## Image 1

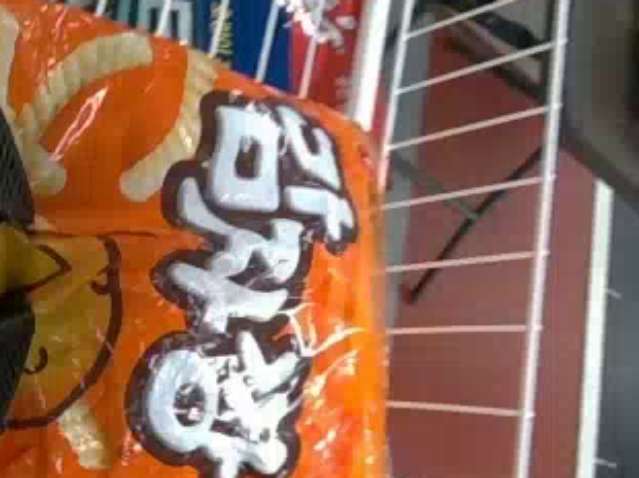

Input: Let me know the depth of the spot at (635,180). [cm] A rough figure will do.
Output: 97 centimetres
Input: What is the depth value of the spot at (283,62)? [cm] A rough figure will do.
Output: 36 centimetres
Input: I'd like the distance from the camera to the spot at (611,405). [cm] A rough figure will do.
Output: 245 centimetres
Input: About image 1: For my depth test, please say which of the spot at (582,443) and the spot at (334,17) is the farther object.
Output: the spot at (582,443)
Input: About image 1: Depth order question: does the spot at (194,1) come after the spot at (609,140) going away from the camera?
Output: no
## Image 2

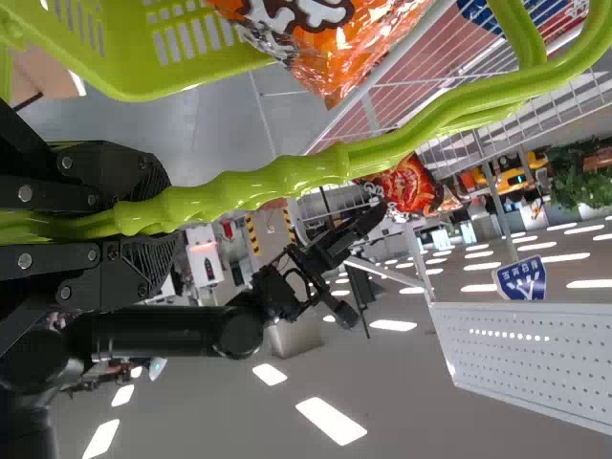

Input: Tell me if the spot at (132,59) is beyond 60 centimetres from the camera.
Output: no
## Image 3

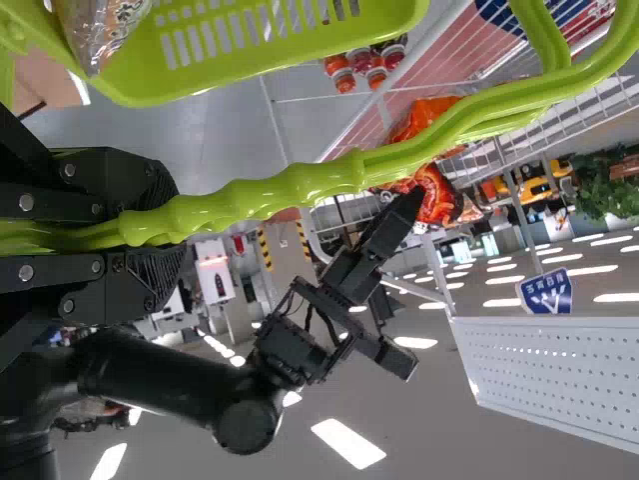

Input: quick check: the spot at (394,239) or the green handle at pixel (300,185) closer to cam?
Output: the green handle at pixel (300,185)
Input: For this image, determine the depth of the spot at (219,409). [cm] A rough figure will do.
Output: 42 centimetres
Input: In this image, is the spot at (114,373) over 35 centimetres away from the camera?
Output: yes
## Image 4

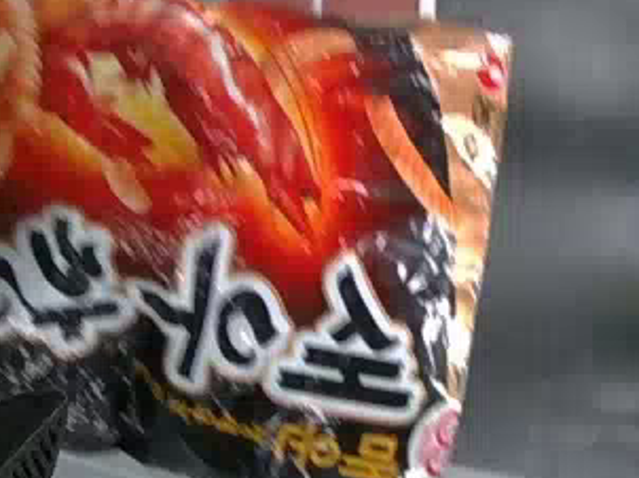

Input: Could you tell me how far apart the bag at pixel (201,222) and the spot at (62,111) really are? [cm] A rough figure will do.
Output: 5 centimetres
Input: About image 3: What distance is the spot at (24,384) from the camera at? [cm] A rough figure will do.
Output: 41 centimetres
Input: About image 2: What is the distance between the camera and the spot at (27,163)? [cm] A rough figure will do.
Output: 13 centimetres
